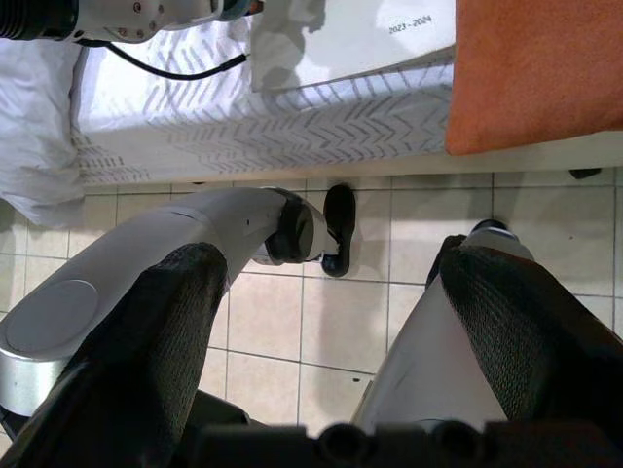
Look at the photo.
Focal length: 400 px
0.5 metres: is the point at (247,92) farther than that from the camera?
No

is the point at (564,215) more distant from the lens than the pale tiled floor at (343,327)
No

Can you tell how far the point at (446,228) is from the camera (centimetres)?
72.4 centimetres

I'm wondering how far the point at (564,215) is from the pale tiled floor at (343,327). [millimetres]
447 millimetres

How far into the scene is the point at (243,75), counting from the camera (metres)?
0.389 metres

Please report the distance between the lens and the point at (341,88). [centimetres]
36.4 centimetres

